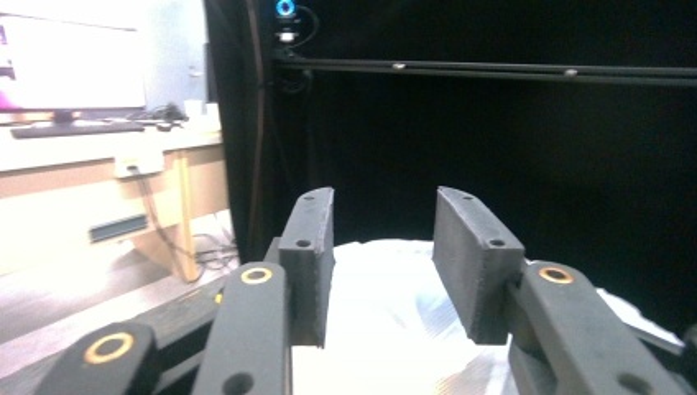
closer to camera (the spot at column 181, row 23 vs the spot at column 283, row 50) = The spot at column 283, row 50
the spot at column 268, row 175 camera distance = 1.53 metres
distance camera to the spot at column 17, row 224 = 1.16 metres
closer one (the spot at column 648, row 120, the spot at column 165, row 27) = The spot at column 648, row 120
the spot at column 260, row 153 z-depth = 1.47 metres
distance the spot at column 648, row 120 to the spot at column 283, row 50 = 1.20 metres
